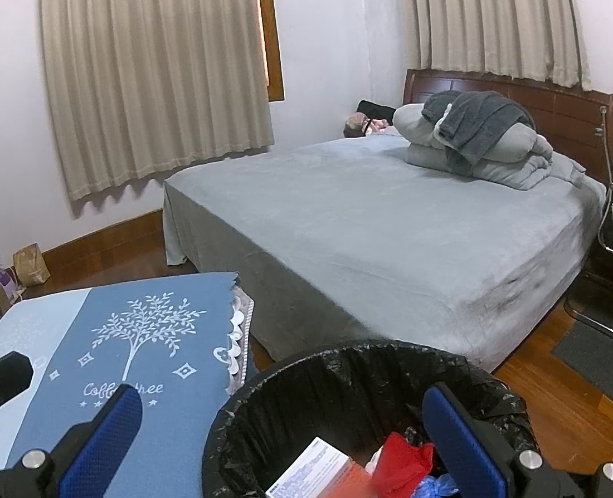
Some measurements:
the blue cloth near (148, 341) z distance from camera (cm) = 48
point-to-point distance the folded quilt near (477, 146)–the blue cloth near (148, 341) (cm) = 136
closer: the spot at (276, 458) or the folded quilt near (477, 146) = spot at (276, 458)
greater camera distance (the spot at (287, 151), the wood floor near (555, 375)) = spot at (287, 151)
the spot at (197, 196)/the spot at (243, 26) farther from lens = spot at (243, 26)
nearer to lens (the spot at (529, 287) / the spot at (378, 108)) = spot at (529, 287)
